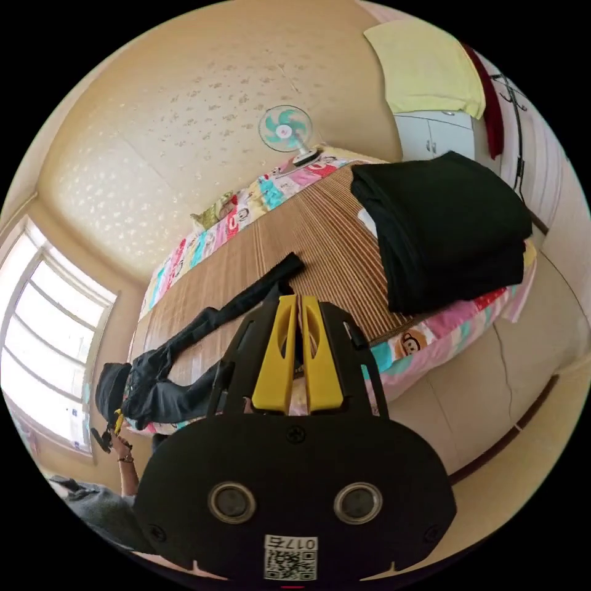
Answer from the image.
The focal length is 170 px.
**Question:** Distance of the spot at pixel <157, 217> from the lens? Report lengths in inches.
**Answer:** Roughly 44 in.

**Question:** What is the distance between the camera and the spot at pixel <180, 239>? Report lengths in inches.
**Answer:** Somewhere near 53 in.

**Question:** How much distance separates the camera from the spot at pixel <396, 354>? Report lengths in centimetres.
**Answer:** 25 cm from the camera.

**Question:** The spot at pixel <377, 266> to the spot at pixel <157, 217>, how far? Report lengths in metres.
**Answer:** Just about 1.72 m.

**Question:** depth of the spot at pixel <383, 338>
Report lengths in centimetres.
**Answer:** The depth is 27 cm.

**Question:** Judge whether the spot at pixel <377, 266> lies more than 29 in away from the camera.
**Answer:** No

